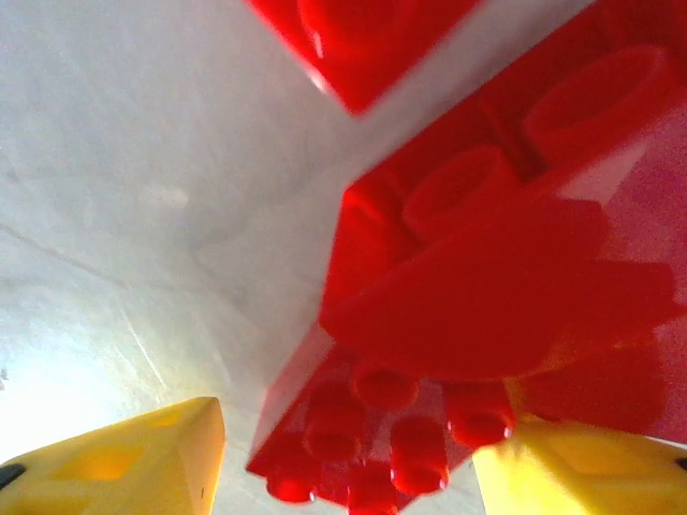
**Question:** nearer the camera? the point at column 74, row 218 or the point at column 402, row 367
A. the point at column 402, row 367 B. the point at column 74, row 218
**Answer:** A

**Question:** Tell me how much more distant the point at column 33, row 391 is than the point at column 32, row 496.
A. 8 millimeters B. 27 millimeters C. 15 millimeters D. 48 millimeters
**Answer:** D

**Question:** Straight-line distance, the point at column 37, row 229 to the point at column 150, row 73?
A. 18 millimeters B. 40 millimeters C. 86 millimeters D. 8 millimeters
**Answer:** B

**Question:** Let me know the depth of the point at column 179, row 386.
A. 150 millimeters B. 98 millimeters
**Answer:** B

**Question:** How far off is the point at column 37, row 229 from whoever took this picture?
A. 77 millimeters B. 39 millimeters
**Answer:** A

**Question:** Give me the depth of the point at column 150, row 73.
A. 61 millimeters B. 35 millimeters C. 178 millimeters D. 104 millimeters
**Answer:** A

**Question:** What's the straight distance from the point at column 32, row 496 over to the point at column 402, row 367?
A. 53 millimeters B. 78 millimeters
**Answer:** A

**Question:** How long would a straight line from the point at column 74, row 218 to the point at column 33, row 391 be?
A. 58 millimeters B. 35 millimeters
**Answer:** A

